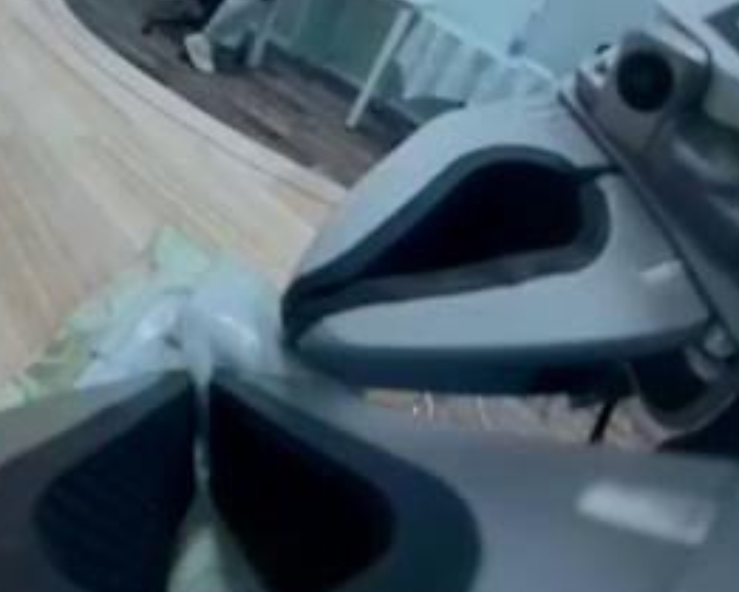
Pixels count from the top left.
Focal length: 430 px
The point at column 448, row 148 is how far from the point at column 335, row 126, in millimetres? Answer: approx 2324 mm
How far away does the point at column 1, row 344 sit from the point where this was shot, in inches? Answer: Looks like 5.2 in.
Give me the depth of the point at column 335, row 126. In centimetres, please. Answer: It's roughly 227.9 cm from the lens.
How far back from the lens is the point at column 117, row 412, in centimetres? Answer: Estimated at 8.0 cm.
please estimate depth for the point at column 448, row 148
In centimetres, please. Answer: About 13.6 cm from the camera.
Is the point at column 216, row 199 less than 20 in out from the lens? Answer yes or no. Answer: yes
